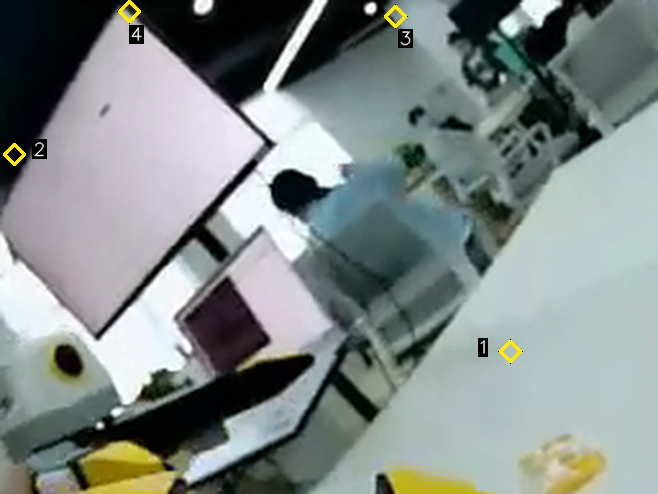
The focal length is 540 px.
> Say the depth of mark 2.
3.40 m
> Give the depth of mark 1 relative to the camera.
0.65 m
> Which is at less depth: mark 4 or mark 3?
mark 4
